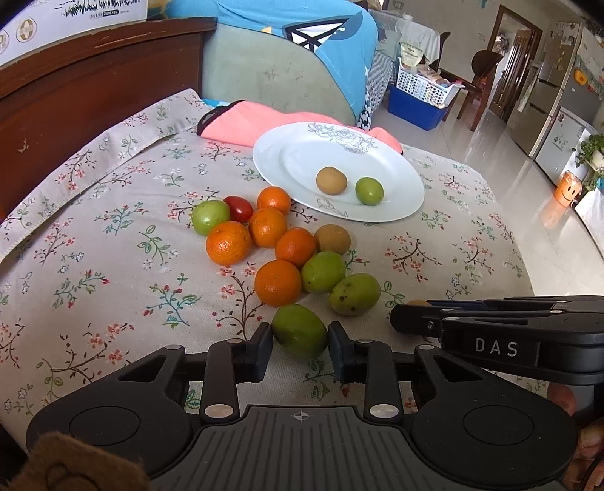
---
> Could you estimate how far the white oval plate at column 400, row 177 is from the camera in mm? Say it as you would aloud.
three hundred twenty-seven millimetres
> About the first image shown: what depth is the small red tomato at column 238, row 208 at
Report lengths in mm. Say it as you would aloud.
two hundred thirty-three millimetres
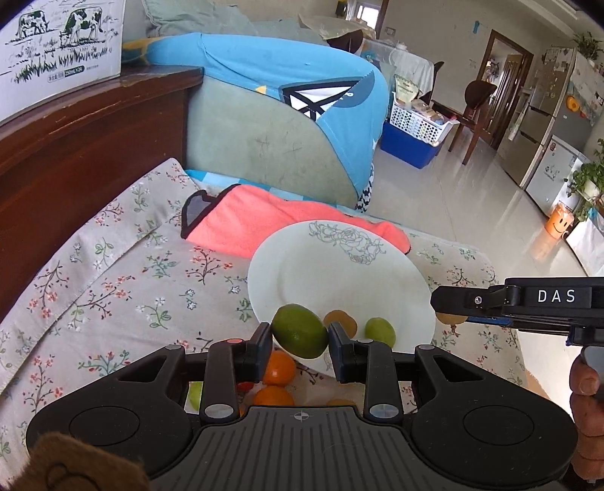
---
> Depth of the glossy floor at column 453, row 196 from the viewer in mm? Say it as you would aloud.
one thousand four hundred ninety-four millimetres
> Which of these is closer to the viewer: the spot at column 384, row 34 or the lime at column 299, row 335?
the lime at column 299, row 335
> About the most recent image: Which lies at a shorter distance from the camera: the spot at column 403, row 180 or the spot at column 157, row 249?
the spot at column 157, row 249
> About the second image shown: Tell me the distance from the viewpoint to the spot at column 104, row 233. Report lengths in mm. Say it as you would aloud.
two hundred sixty-one millimetres
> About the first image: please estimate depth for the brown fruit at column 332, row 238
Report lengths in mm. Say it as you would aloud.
two hundred eighteen millimetres
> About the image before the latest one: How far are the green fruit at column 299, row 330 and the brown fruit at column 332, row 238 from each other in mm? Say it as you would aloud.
ninety-six millimetres
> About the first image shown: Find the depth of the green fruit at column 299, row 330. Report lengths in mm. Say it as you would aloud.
one hundred forty-one millimetres
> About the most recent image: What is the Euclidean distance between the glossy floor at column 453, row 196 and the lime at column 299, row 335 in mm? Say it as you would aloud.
one thousand six hundred eighty-five millimetres
